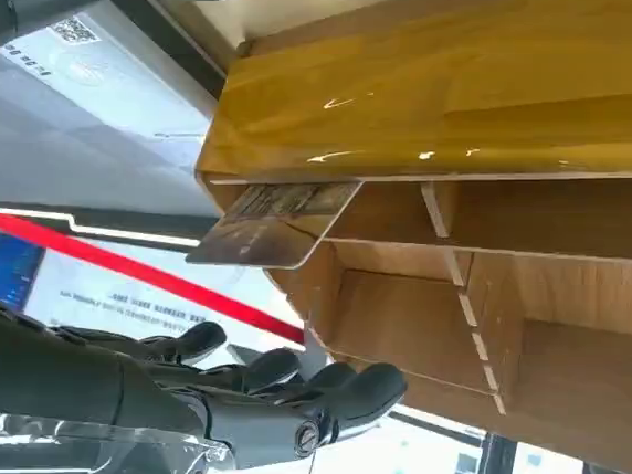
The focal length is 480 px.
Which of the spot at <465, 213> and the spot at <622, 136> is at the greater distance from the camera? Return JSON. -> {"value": "spot at <465, 213>"}
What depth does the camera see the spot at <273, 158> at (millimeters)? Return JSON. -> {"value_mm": 176}
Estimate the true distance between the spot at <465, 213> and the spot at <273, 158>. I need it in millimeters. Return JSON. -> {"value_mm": 69}
